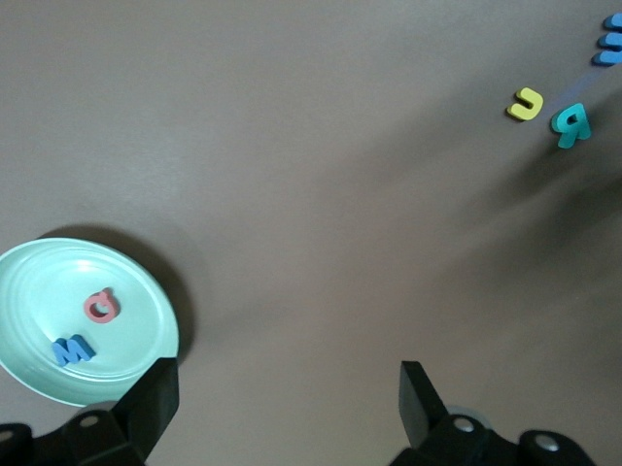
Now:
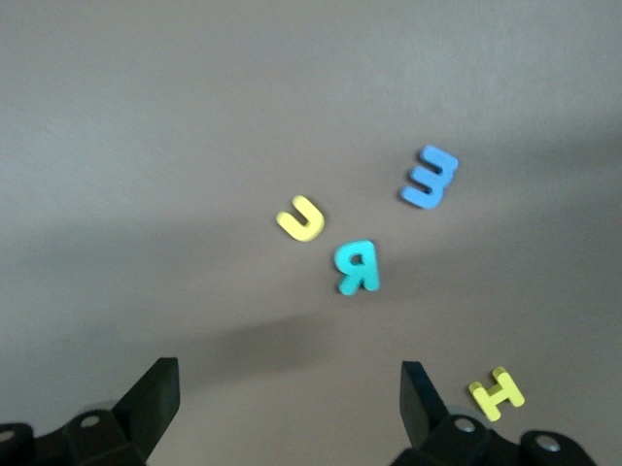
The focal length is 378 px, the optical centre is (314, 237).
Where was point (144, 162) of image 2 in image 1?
[410, 101]
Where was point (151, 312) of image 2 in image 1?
[432, 204]
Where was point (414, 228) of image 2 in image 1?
[611, 82]
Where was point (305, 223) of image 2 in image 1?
[530, 106]
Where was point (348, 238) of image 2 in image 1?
[562, 106]
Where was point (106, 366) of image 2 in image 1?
[408, 250]
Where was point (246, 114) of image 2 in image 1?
[474, 41]
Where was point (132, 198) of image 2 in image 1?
[407, 129]
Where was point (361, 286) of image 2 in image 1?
[576, 139]
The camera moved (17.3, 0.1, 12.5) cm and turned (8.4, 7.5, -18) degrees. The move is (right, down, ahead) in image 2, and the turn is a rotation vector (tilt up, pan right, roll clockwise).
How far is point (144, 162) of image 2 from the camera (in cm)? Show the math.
In image 1: (410, 101)
Lens distortion: small
Corrected for the turn = (410, 101) rotated by (-8.4, -7.5, 18) degrees = (383, 189)
Parallax in x = 383 − 144 = 239 px
Pixels from centre = 383 − 314 = 69 px
Depth = (focal length × move right − pixels from centre × move ahead) ÷ parallax = (378 × 17.3 − 69 × 12.5) ÷ 239 = (6539.4 − 862.5) ÷ 239 = 5676.9 ÷ 239 = 23.8 cm
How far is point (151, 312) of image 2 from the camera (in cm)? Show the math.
In image 1: (432, 204)
Lens distortion: small
Corrected for the turn = (432, 204) rotated by (-8.4, -7.5, 18) degrees = (376, 288)
Parallax in x = 376 − 151 = 225 px
Pixels from centre = 376 − 314 = 62 px
Depth = (focal length × move right − pixels from centre × move ahead) ÷ parallax = (378 × 17.3 − 62 × 12.5) ÷ 225 = (6539.4 − 775) ÷ 225 = 5764.4 ÷ 225 = 25.6 cm
